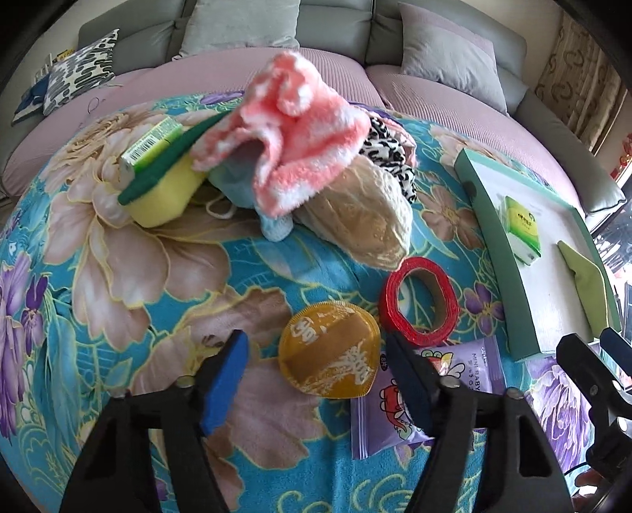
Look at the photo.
Q1. i need the depth for point (228, 354)
A1. Depth: 91 mm.

Q2. i need the depth for point (254, 422)
A2. Depth: 106 mm.

Q3. i need the depth for point (281, 411)
A3. Depth: 111 mm.

